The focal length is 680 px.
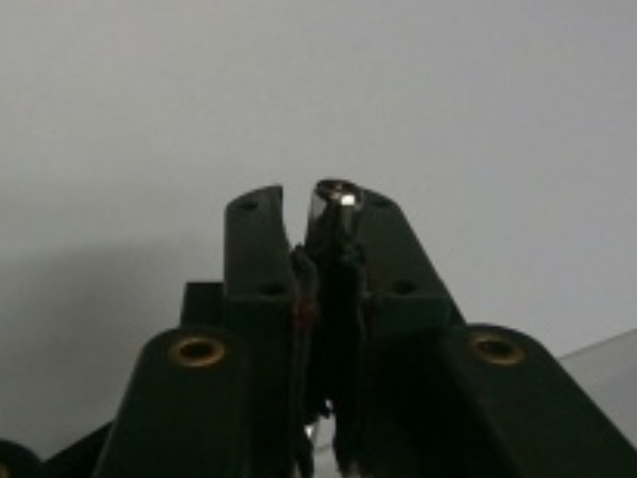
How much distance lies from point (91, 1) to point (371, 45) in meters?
0.091

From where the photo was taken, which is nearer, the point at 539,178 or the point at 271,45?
the point at 271,45

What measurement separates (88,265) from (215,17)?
0.094 m

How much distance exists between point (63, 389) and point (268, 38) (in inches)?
4.81

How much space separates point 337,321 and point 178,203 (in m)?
0.073

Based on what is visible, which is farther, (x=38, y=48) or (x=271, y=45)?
(x=271, y=45)

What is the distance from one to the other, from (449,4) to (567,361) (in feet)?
0.472

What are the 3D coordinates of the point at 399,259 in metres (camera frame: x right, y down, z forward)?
(0.010, 0.002, 0.086)

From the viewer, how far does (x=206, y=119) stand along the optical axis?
0.168 metres

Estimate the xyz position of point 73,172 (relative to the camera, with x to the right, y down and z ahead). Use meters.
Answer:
(-0.053, -0.014, 0.141)

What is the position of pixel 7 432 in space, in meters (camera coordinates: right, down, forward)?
(-0.052, 0.032, 0.108)

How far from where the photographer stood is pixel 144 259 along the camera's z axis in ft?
0.452

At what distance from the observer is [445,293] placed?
3.17 inches

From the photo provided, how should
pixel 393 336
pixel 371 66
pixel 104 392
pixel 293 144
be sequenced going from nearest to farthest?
pixel 393 336 < pixel 104 392 < pixel 293 144 < pixel 371 66

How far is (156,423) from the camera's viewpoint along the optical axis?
6.1cm

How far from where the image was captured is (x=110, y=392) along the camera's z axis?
11.9 centimetres

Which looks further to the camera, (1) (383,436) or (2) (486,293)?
(2) (486,293)

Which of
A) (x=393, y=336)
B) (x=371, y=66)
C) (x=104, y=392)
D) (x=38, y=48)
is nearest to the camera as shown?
(x=393, y=336)

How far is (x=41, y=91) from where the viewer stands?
0.149m

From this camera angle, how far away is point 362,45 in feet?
0.716

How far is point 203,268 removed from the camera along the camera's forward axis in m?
0.143

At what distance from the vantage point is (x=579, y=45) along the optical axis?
11.42 inches

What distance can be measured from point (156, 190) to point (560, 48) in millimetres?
199
